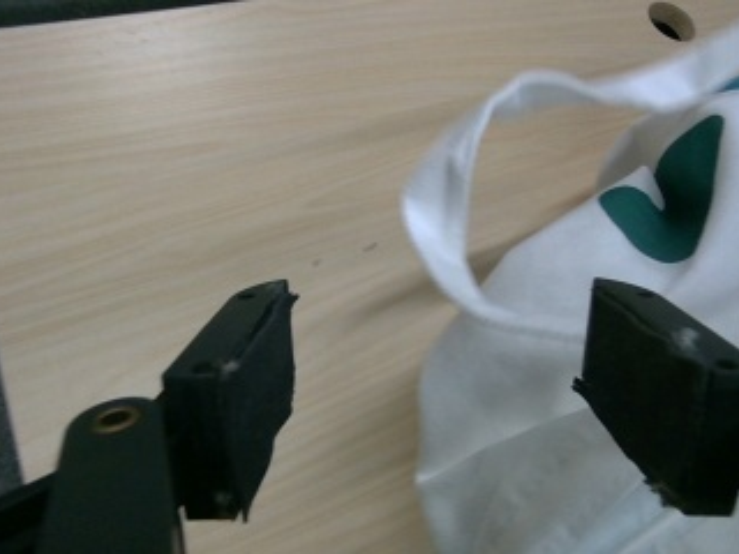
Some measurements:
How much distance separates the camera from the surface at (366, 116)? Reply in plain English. Its depth is about 33.1 centimeters.
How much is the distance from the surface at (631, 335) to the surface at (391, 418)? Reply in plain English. It's about 19.0 centimeters.
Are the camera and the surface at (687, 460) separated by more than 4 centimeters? Yes
